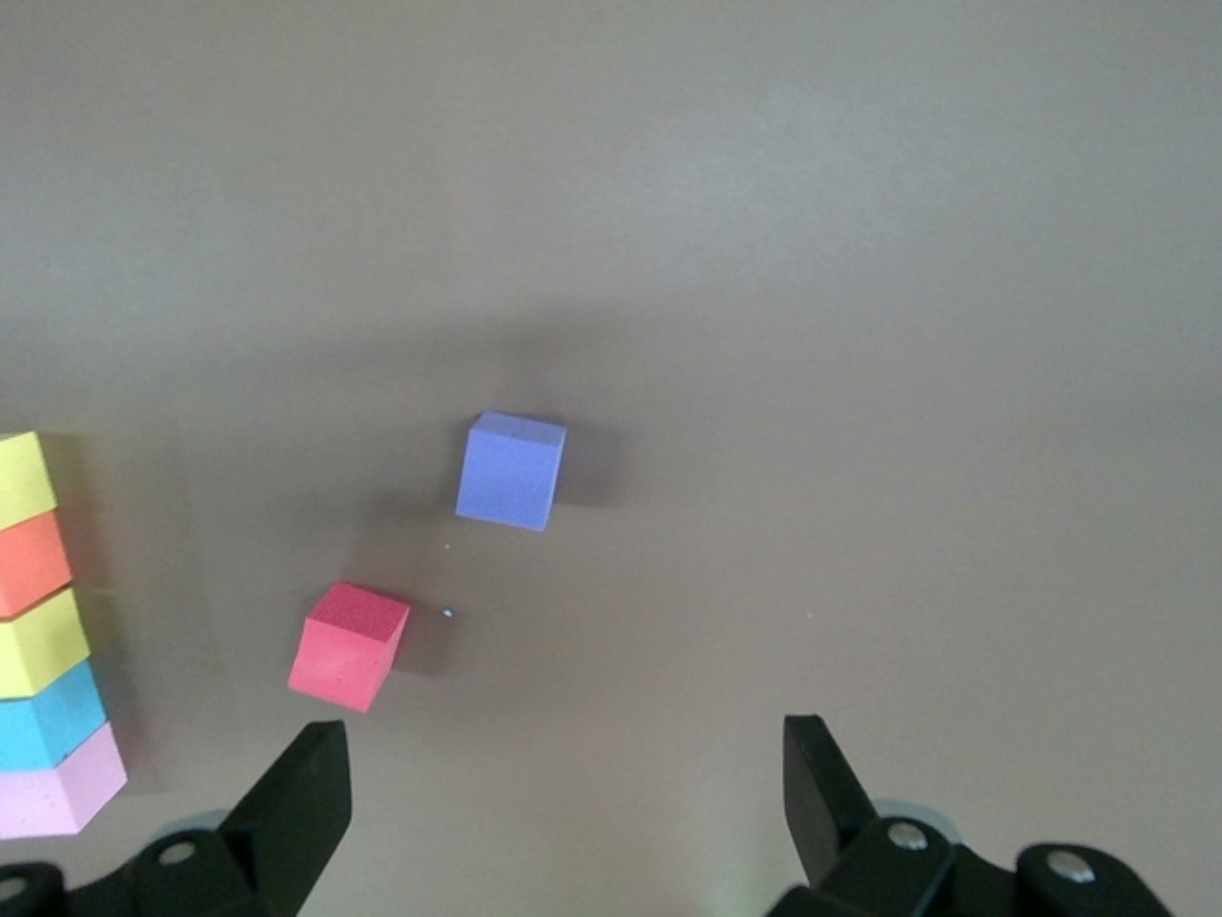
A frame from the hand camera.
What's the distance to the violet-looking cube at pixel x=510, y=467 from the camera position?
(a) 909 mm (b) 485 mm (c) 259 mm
(b)
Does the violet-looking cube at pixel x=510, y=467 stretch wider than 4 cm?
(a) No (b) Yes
(b)
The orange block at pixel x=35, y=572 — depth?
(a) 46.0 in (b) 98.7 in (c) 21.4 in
(c)
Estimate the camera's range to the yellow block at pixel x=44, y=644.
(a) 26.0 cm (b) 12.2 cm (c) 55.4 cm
(c)
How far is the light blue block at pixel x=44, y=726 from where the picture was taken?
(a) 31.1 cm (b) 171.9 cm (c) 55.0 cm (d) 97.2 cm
(c)
